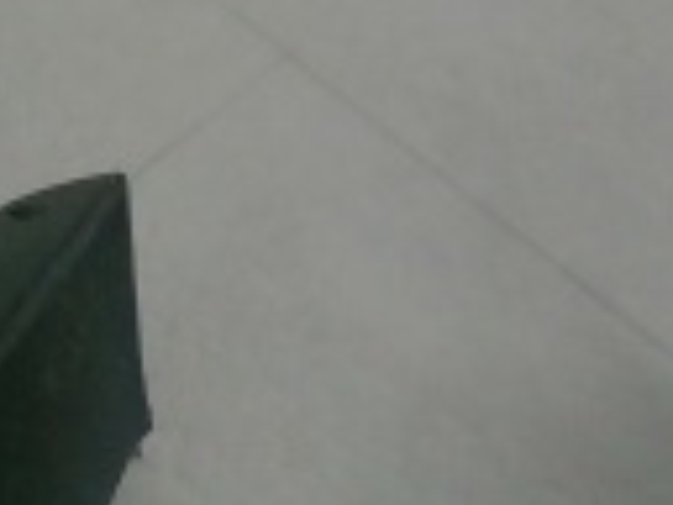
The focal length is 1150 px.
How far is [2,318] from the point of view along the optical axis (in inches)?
2.96

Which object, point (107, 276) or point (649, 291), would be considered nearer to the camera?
point (107, 276)

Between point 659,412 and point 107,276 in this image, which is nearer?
point 107,276

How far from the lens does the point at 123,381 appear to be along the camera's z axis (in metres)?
0.098

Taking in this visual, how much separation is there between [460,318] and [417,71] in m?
0.038

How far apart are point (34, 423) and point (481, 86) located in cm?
9.6

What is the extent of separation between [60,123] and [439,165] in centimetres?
5.3

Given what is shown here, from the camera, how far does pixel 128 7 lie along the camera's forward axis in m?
0.169

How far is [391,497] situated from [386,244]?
0.107ft

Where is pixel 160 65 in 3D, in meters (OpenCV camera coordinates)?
(-0.025, -0.027, 0.164)

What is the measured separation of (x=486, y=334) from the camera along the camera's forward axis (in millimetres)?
141

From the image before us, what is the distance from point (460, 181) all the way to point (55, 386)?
0.265ft

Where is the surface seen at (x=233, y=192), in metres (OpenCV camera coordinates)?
(-0.013, -0.008, 0.153)

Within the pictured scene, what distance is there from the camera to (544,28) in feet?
0.531

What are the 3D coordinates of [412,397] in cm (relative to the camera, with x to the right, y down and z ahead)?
(0.9, 1.7, 13.8)

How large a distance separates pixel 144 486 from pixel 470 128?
0.205ft

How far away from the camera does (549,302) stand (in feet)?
0.466

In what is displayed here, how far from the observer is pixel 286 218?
15.1 cm

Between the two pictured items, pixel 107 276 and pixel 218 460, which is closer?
pixel 107 276

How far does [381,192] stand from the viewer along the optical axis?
0.151 m

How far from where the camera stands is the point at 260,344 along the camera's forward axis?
0.467 ft
